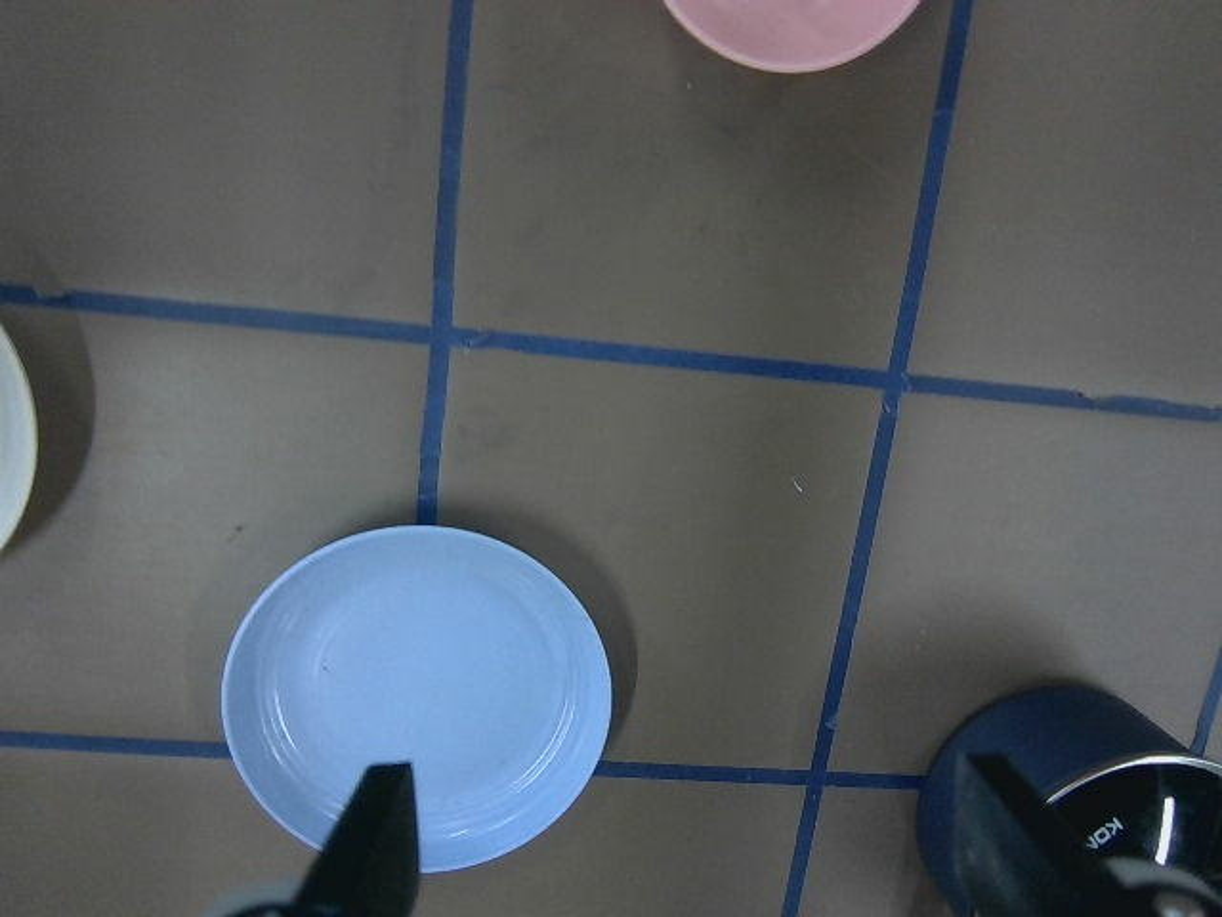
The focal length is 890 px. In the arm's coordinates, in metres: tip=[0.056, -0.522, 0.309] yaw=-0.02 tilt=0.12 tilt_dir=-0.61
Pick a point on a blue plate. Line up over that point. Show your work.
Blue plate: pixel (430, 648)
Going straight down, the gripper lands at: (579, 465)
Error right in the image ≈ -0.084 m
Error up in the image ≈ -0.098 m
Image right, in the arm's axes = (cos(yaw), sin(yaw)) = (cos(-0.02), sin(-0.02)) = (1.000, -0.020)
Image up, in the arm's axes = (-sin(yaw), cos(yaw)) = (0.020, 1.000)
Move = error right · image right + error up · image up = -0.084 · (1.000, -0.020) + (-0.098) · (0.020, 1.000) = (-0.086, -0.096) m
Goal = tip + move = (0.056, -0.522) + (-0.086, -0.096) = (-0.030, -0.618) m
Length of the move = √((-0.086)² + (-0.096)²) = 0.129 m
Already lined up (within 0.02 m)? 0.129 ≥ 0.02, so no
